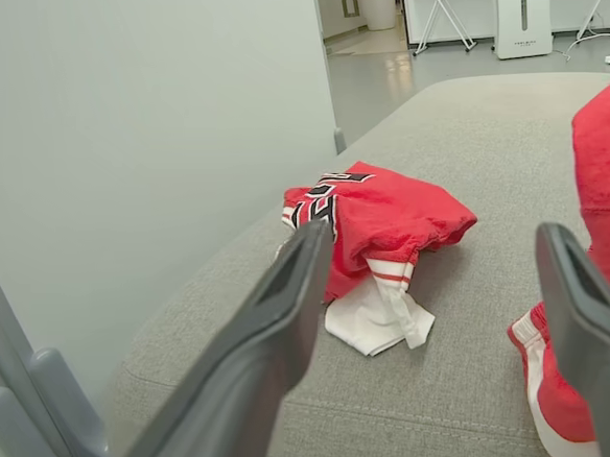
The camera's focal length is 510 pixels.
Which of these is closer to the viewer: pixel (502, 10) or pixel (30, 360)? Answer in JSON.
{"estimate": "pixel (30, 360)"}
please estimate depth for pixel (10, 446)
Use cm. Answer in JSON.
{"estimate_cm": 65.5}
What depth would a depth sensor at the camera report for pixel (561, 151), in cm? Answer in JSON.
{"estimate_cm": 58.4}
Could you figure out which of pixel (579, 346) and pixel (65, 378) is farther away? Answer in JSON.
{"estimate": "pixel (65, 378)"}
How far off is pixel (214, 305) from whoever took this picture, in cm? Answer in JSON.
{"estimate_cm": 47.8}
